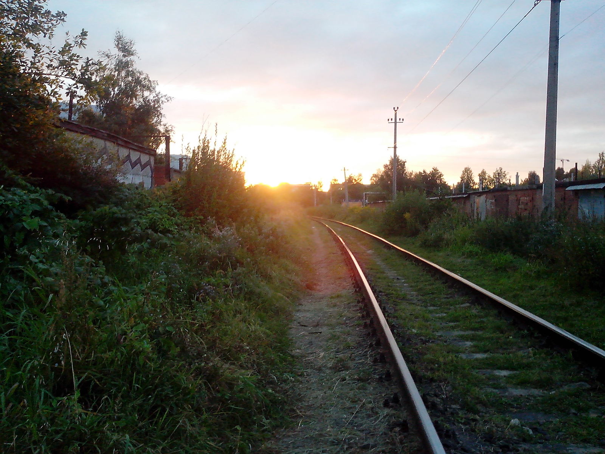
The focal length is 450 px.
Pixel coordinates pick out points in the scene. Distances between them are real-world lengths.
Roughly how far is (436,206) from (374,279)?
14136mm

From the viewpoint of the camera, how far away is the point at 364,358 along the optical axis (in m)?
5.19

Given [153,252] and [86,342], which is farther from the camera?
[153,252]

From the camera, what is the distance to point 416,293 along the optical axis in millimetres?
8945

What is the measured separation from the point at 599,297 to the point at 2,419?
793cm

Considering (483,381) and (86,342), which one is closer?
(86,342)

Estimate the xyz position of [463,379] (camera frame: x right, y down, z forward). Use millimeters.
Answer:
(1597, 1511, 4438)

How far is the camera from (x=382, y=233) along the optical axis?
85.9 feet

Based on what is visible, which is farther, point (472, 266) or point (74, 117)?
point (74, 117)

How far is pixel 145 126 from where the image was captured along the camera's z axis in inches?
1373

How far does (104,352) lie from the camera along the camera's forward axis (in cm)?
348

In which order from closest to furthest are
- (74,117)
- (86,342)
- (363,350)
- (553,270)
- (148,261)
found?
(86,342) → (363,350) → (148,261) → (553,270) → (74,117)

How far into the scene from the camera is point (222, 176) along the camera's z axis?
11.1 metres

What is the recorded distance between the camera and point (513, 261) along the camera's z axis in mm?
10961

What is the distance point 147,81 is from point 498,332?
35.9 meters

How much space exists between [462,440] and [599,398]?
1514 mm

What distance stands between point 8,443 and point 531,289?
826 centimetres

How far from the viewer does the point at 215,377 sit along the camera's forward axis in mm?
4141

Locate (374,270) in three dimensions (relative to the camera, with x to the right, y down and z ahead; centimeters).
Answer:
(190, 115, 1188)

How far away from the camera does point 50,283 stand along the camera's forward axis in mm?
3820

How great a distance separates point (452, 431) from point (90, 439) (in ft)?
8.35

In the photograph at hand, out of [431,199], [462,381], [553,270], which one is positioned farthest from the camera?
[431,199]

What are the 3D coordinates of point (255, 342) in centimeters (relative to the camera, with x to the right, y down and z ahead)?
(-56, 138, 536)
